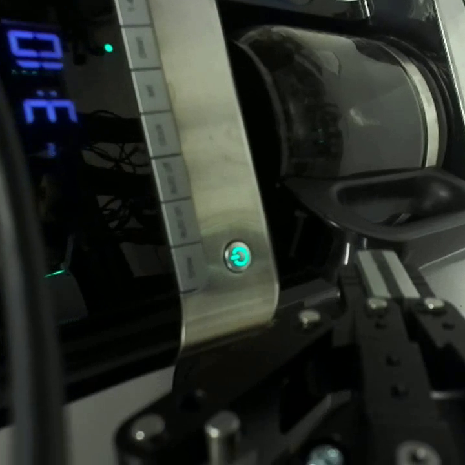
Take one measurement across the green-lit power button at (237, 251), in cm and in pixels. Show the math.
Physical span ≈ 1.2 cm
Edges: (237, 240), (237, 272)
Span in pixels = 272 − 240 = 32 px
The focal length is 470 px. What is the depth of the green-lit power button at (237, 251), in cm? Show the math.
Distance from the camera = focal length × physical span ÷ span in pixels = 470 × 1.2 ÷ 32 = 17.6 cm
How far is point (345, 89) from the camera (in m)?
0.272
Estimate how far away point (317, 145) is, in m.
0.250
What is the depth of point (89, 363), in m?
0.151
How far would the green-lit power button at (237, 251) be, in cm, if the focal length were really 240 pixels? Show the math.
Distance from the camera = focal length × physical span ÷ span in pixels = 240 × 1.2 ÷ 32 = 9.0 cm
